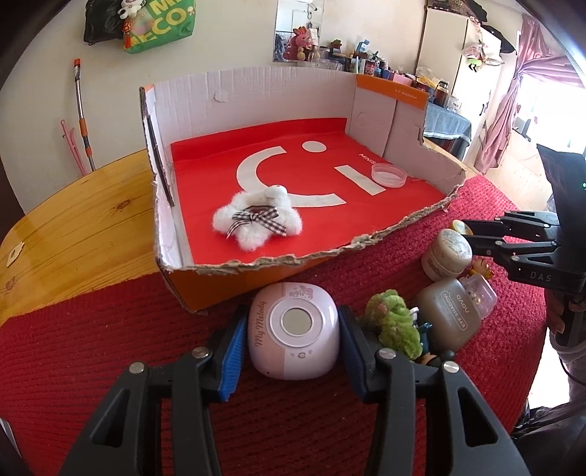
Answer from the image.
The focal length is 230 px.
In this photo, the way the green plush must go, left or right, to reach the white fluffy bow toy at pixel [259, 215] is left.
Left/right direction to push the cut-down cardboard box at pixel [224, 133] to the green plush: right.
toward the green plush, the camera-relative depth direction for the cut-down cardboard box at pixel [224, 133]: closer
Pushing the white fluffy bow toy to the cut-down cardboard box at pixel [224, 133] moves it, in depth from the camera, farther
In this shot, the vertical image direction of the cut-down cardboard box at pixel [224, 133] with respect to the white fluffy bow toy is up.
The way the green plush must go, vertically in the frame, to land at the cut-down cardboard box at pixel [224, 133] is up.
